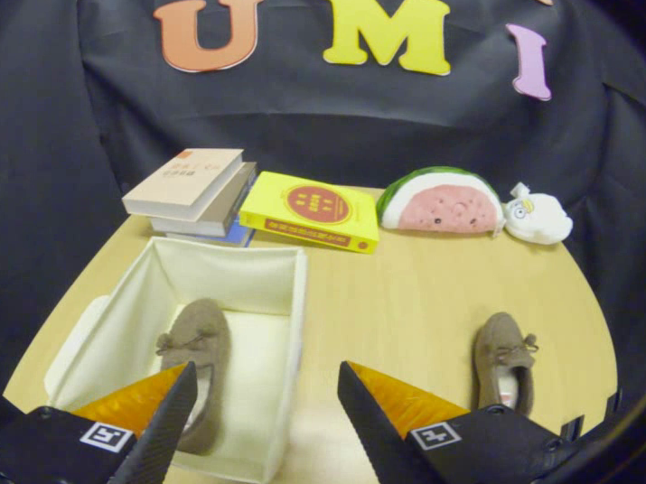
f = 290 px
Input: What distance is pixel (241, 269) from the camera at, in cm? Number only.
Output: 31.1
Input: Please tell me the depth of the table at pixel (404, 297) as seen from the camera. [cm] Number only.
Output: 46.9
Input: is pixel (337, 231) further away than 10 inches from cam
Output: Yes
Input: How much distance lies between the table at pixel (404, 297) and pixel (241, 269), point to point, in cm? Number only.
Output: 28.6
